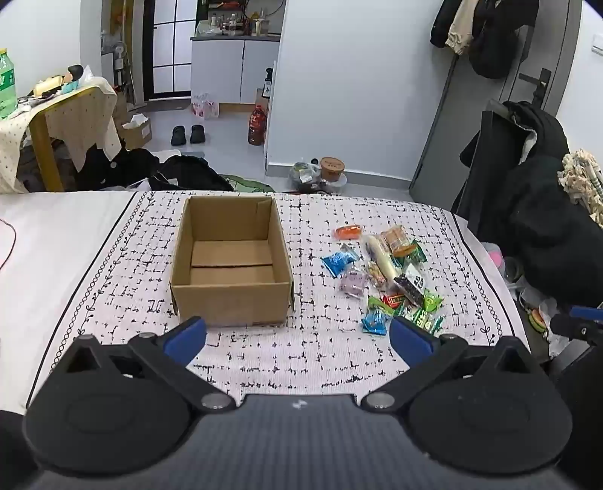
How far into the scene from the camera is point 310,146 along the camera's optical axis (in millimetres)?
1544

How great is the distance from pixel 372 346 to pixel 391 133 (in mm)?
1448

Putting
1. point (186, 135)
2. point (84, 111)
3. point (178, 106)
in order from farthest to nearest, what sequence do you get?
1. point (178, 106)
2. point (186, 135)
3. point (84, 111)

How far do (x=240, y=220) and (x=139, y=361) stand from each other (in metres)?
0.445

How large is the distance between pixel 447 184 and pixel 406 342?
1.494 m

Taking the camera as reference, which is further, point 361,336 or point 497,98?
point 497,98

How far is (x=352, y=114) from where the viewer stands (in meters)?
1.402

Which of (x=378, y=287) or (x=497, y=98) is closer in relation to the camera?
(x=378, y=287)

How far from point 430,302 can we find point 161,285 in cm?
46.1

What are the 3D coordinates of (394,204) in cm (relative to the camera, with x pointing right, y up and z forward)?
(24.3, 12.2, 67.8)

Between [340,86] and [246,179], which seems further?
[246,179]

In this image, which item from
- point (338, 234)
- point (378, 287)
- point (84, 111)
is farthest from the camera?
point (84, 111)

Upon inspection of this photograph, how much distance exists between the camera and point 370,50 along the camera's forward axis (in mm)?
1130

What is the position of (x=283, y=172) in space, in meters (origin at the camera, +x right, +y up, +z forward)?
(-0.088, 0.471, 1.609)

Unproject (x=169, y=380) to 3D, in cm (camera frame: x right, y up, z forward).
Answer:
(-3.5, -3.4, 6.3)

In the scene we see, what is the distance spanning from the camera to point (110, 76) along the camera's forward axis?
1.937 m

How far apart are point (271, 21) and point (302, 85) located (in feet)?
5.313

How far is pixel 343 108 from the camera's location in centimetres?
137.8

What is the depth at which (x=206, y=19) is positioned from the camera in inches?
78.80

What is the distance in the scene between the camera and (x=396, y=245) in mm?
510

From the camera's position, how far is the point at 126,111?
5.327ft

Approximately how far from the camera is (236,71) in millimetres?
2153

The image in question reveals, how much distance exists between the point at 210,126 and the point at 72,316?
213.1 cm
